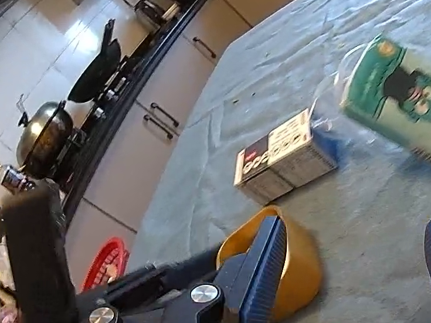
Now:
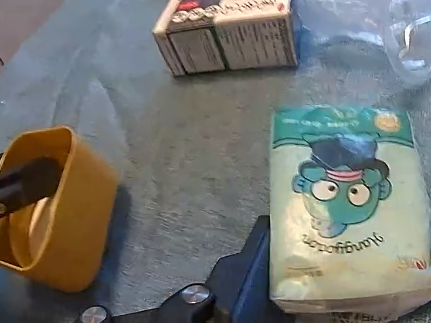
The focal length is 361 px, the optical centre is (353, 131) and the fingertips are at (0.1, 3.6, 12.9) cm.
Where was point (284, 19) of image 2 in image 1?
[310, 144]
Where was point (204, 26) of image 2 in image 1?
[264, 169]
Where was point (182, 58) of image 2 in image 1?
[262, 193]
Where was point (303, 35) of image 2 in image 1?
[336, 143]
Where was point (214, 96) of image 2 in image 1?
[293, 210]
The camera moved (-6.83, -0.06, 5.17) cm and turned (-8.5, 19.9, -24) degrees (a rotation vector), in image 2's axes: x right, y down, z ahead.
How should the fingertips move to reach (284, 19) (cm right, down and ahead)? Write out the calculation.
Same point in image 1: (310, 144)
Lens distortion: small
Without the rotation = (310, 144) rotated by (8.5, -19.9, 24) degrees = (184, 40)
Parallax in x = 184 - 284 = -100 px
Pixels from centre = 184 - 353 = -169 px
Depth = (focal length · move right - pixels from centre · move ahead) / parallax = (361 · (-6.83) - (-169) · 5.17) / (-100) = (-2465.63 - (-873.73)) / (-100) = -1591.9 / (-100) = 15.9 cm
Right of the camera ≈ -3.2 cm
Down from the camera ≈ -5.2 cm
From the fingertips = (right, down, depth) - fingertips = (-3.2, -5.2, 15.9) - (0.1, 3.6, 12.9) = (-3.3, -8.8, 3.0) cm
Between the fingers? no
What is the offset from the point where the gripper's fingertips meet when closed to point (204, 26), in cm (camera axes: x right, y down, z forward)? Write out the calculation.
Same point in image 1: (264, 169)
Lens distortion: too large to triangulate
Estimated depth ≈ 16.5 cm
Right of the camera ≈ -7.5 cm
Down from the camera ≈ -5.3 cm
From the fingertips = (right, down, depth) - fingertips = (-7.5, -5.3, 16.5) - (0.1, 3.6, 12.9) = (-7.6, -8.9, 3.6) cm
Between the fingers? no
